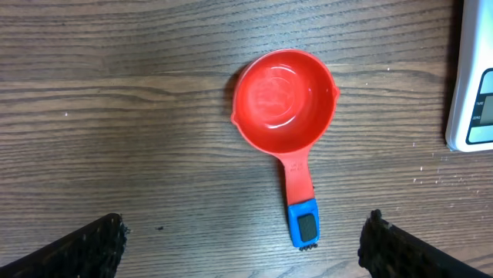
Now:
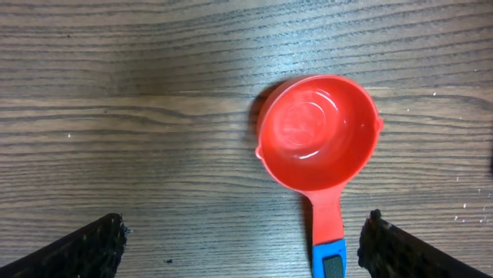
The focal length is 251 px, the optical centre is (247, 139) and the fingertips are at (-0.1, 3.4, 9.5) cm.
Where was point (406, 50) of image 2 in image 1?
[361, 31]
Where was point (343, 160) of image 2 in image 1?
[309, 126]
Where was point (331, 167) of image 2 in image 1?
[299, 132]
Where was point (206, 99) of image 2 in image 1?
[188, 78]
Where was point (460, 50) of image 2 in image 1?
[407, 30]
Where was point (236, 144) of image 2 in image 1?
[217, 118]
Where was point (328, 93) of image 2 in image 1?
[292, 67]
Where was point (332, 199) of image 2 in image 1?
[301, 160]
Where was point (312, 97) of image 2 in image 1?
[280, 73]
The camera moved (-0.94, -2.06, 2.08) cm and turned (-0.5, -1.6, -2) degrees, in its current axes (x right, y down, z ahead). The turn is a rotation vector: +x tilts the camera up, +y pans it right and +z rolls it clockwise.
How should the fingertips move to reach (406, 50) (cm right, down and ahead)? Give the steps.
In image 1: (361, 31)
Lens distortion: small
Corrected for the turn = (361, 31) rotated by (0.5, 1.6, 2) degrees = (374, 31)
Parallax in x = 374 - 406 = -32 px
Pixels from centre = 374 - 247 = 127 px
Depth = (focal length × move right - pixels from centre × move ahead) / parallax = (251 × (-0.94) - 127 × 2.08) / (-32) = (-235.94 - 264.16) / (-32) = -500.1 / (-32) = 15.6 cm
Right of the camera = (x - centre x) × depth / focal length = (406 - 247) × 15.6 / 251 = 9.9 cm
Down from the camera = (y - centre y) × depth / focal length = (50 - 139) × 15.6 / 251 = -5.5 cm
From the fingertips = (right, down, depth) - fingertips = (9.9, -5.5, 15.6) - (-0.1, 3.4, 9.5) = (10.0, -8.9, 6.1) cm
Would closing now pinch that exact spot? no
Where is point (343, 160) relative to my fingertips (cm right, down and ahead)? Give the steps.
In image 1: (309, 126)
Lens distortion: small
Corrected for the turn = (309, 126) rotated by (0.5, 1.6, 2) degrees = (317, 126)
Parallax in y = 126 - 160 = -34 px
Pixels from centre = 126 - 139 = -13 px
Depth = (focal length × move down - pixels from centre × move ahead) / parallax = (251 × (-2.06) - (-13) × 2.08) / (-34) = (-517.06 - (-27.04)) / (-34) = -490.02 / (-34) = 14.4 cm
Right of the camera = (x - centre x) × depth / focal length = (343 - 247) × 14.4 / 251 = 5.5 cm
Down from the camera = (y - centre y) × depth / focal length = (160 - 139) × 14.4 / 251 = 1.2 cm
From the fingertips = (right, down, depth) - fingertips = (5.5, 1.2, 14.4) - (-0.1, 3.4, 9.5) = (5.6, -2.2, 4.9) cm
Would closing now pinch that exact spot? no
